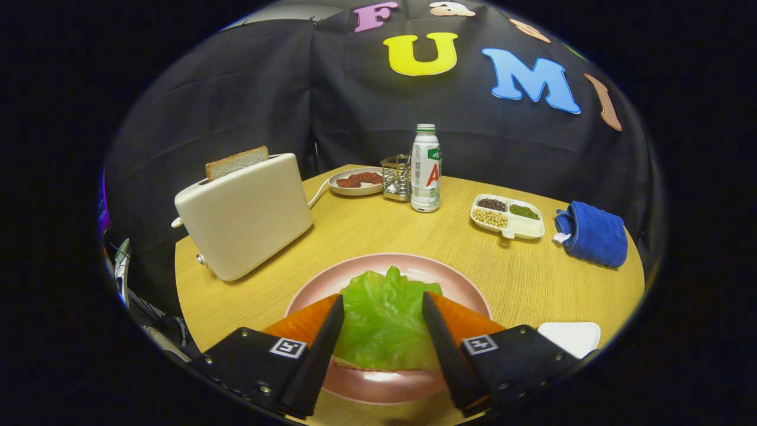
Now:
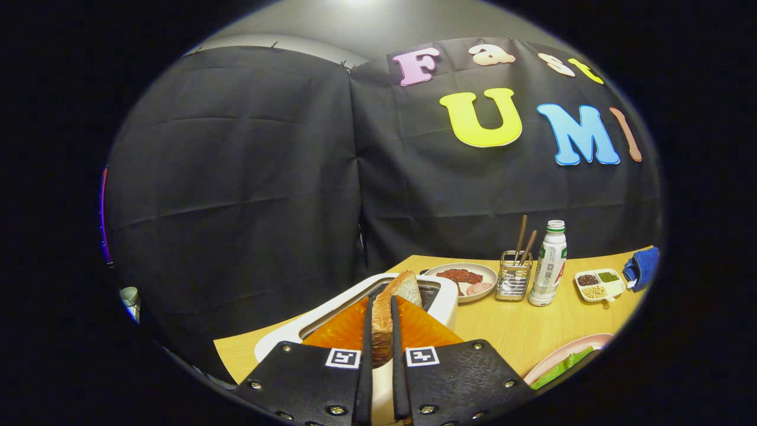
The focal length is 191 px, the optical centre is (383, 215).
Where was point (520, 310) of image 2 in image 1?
[396, 210]
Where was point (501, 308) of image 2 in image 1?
[383, 206]
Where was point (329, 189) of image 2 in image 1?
[281, 115]
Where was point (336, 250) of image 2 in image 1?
hidden
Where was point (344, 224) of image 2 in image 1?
[293, 142]
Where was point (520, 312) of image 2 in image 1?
[395, 211]
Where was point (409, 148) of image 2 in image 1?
[350, 77]
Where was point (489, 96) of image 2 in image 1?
[431, 37]
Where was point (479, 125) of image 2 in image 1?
[413, 59]
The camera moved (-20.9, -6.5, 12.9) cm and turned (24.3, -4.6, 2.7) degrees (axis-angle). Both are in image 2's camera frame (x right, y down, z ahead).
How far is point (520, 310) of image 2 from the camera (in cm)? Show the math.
Match in image 1: (396, 210)
Lens distortion: too large to triangulate
Depth by eye ≈ 25.7 cm
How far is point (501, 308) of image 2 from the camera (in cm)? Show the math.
Match in image 1: (383, 206)
Lens distortion: too large to triangulate
Depth by eye ≈ 28.8 cm
